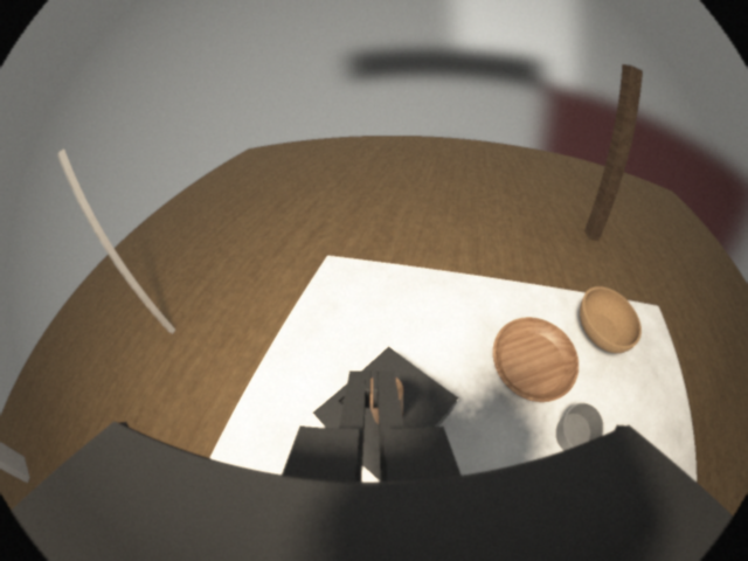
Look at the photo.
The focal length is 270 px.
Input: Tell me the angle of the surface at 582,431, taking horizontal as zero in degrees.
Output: 0 degrees.
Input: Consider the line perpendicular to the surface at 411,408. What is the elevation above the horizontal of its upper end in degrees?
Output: 90 degrees.
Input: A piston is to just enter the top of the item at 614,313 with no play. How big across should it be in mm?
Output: 97 mm.
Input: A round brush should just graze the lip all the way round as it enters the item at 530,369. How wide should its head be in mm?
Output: 106 mm.
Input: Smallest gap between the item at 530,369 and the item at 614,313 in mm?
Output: 28 mm.
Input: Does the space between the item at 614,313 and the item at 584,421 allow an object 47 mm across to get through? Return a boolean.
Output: True
